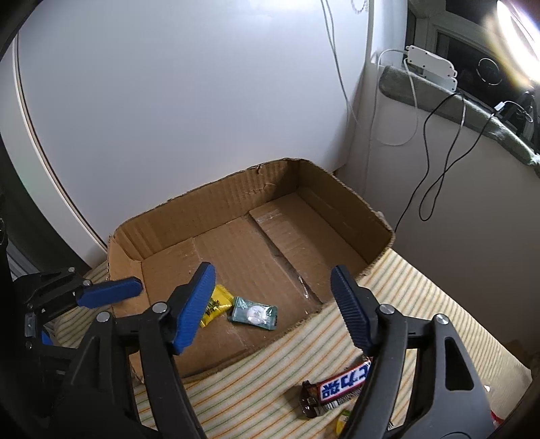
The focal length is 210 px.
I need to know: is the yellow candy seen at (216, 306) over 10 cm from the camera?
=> Yes.
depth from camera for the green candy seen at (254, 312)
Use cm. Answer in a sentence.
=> It's roughly 17.9 cm from the lens.
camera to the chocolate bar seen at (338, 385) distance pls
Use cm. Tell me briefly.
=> About 12.2 cm.
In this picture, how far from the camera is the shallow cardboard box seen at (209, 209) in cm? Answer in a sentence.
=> The shallow cardboard box seen at (209, 209) sits about 24.2 cm away.
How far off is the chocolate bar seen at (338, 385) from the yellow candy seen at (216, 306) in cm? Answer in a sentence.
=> That's roughly 13.4 cm.
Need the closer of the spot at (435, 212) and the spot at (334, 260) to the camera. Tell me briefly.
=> The spot at (334, 260), by the look of it.
